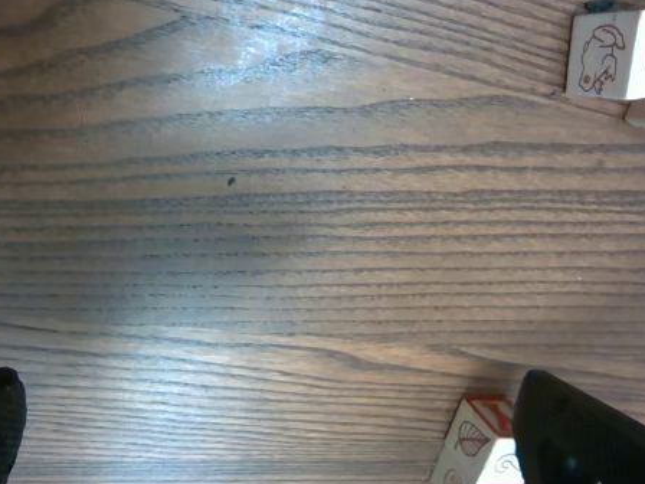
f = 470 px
> Along the tool's pointing axis, how far past the tip is the cream cube @ x=637, y=56?
Around 10.1cm
> Does the cream cube @ x=637, y=56 lie left or right of the jaws?
Right
> in my own camera frame should I move up or down so I'm pointing straight at the cream cube @ x=637, y=56
Up
